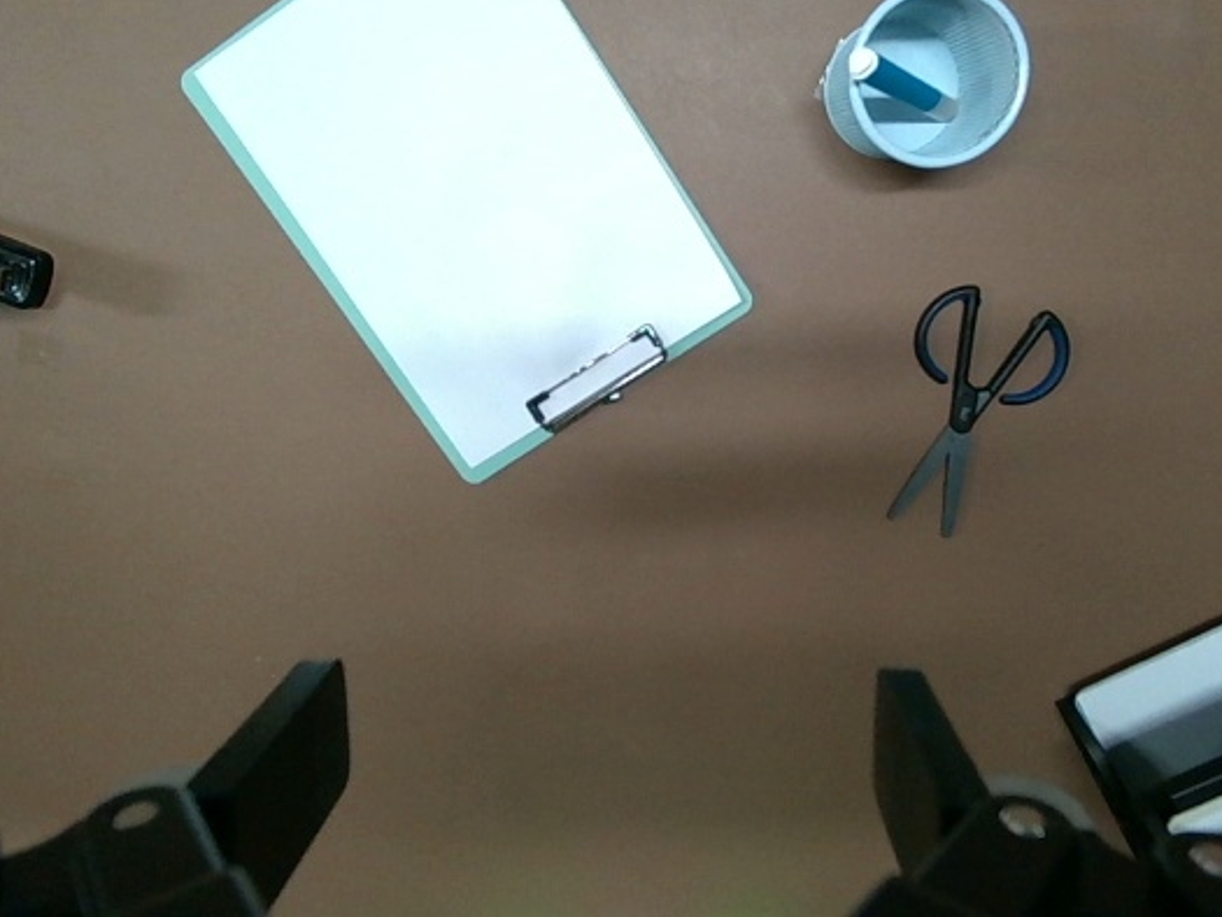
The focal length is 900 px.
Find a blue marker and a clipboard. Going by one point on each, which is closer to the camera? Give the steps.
Blue marker: pixel (871, 68), depth ≈ 44.2 cm
Clipboard: pixel (422, 112), depth ≈ 54.6 cm
Comparison: 44.2 < 54.6
Closer: blue marker
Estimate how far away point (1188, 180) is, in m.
0.546
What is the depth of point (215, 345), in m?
0.577
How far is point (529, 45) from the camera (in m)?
0.537
